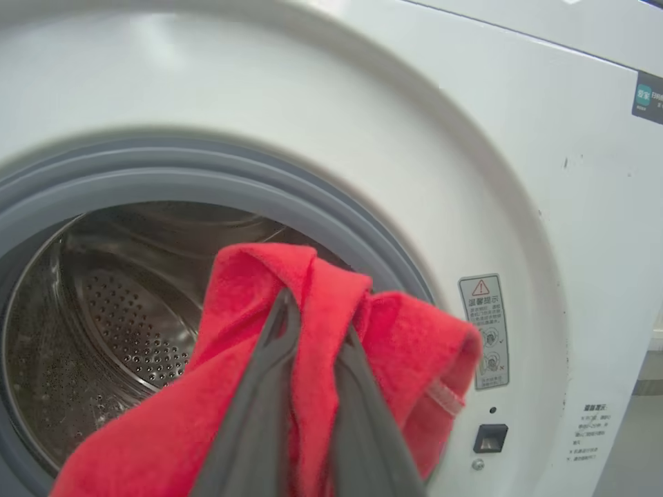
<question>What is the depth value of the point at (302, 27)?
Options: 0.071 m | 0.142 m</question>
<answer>0.142 m</answer>
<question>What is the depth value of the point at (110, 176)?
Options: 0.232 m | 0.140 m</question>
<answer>0.140 m</answer>
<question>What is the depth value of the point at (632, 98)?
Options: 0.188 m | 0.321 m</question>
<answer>0.188 m</answer>
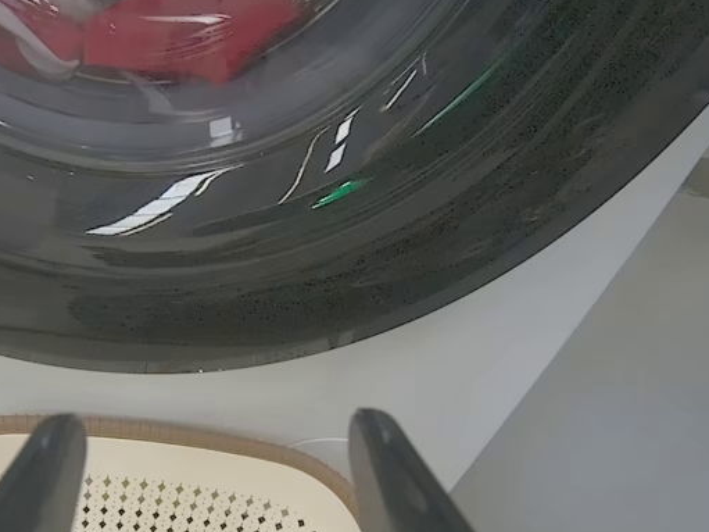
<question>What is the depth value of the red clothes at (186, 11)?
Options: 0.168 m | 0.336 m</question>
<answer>0.336 m</answer>
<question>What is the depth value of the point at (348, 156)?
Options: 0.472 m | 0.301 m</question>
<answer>0.301 m</answer>
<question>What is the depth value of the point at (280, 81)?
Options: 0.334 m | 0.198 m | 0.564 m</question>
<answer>0.334 m</answer>
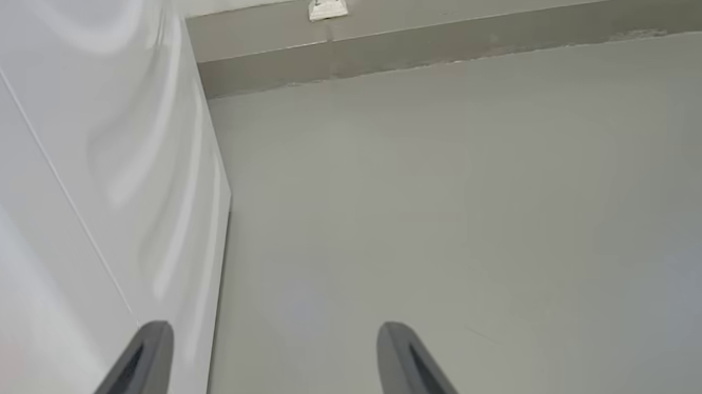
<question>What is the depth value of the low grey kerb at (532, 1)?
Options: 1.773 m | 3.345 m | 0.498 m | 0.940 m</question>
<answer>0.940 m</answer>
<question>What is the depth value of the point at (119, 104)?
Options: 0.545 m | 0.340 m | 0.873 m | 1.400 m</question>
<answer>0.340 m</answer>
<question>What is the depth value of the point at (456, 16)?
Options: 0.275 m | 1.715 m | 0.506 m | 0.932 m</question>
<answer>0.932 m</answer>
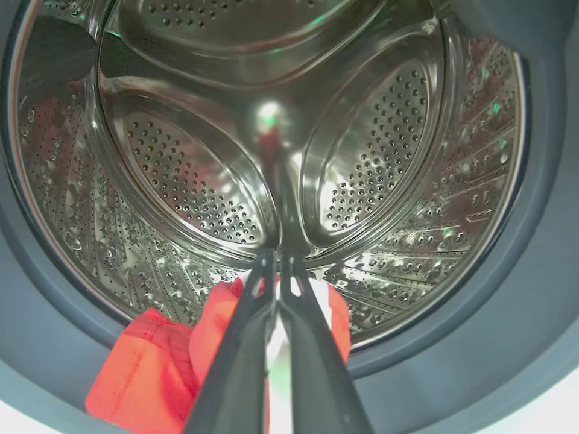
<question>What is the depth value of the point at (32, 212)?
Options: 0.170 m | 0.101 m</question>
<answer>0.170 m</answer>
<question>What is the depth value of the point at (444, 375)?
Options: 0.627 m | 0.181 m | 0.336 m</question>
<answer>0.181 m</answer>
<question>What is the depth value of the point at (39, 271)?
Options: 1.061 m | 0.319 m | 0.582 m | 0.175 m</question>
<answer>0.175 m</answer>
